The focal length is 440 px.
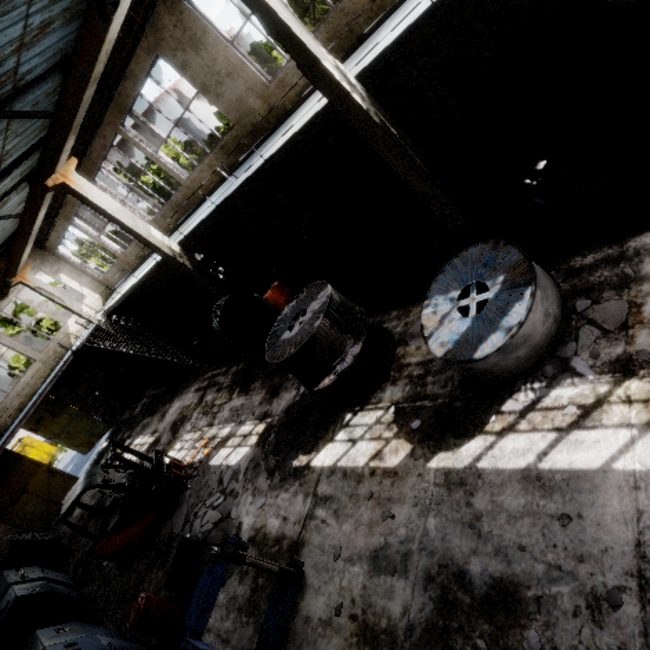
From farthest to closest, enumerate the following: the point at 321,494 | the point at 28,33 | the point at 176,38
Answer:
the point at 176,38, the point at 28,33, the point at 321,494

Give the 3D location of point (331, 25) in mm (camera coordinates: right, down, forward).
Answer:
(160, -6912, 9797)

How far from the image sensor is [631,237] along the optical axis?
6282 millimetres

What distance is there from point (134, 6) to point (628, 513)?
14344 mm

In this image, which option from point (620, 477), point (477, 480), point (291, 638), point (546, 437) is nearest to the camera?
point (620, 477)

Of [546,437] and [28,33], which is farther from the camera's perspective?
[28,33]

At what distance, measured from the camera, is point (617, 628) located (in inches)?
163

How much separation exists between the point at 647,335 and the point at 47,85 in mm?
16382

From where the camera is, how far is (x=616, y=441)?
196 inches

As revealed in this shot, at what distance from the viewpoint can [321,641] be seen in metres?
6.78

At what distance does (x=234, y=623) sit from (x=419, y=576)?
428 centimetres

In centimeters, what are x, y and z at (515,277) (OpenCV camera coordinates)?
(277, -70, 619)

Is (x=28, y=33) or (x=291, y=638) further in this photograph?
(x=28, y=33)

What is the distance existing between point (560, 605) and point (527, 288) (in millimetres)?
3680

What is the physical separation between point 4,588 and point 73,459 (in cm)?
1693

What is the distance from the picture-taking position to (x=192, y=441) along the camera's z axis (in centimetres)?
1522

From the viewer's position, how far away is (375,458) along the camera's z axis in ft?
26.3

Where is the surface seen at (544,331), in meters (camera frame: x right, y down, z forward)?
(3.13, 0.08, 6.08)

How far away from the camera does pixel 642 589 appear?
13.6 ft

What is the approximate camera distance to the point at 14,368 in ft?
157

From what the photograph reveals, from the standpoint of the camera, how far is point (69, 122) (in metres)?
11.0

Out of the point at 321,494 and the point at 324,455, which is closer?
the point at 321,494

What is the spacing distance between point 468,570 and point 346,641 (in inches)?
85.0
